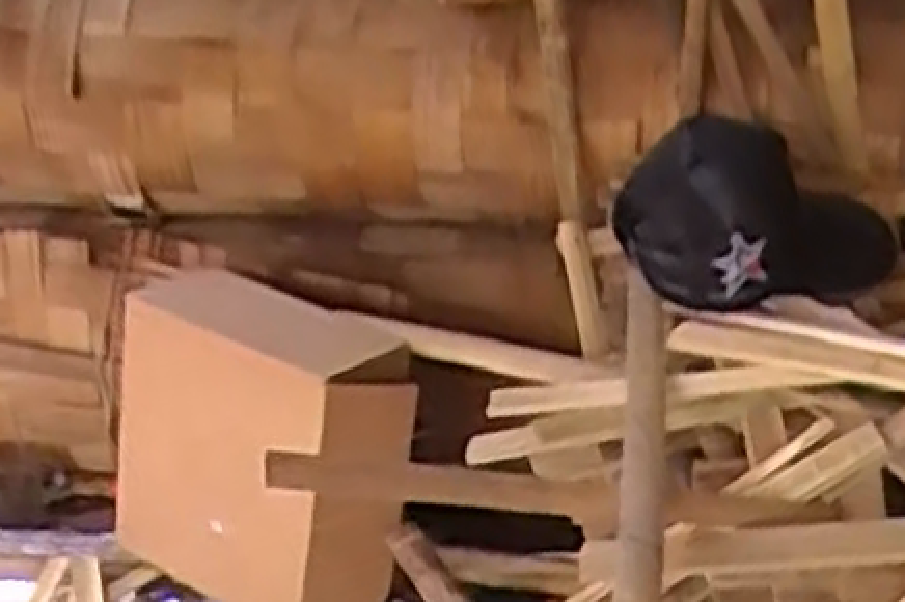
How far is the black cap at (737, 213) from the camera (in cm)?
119.5
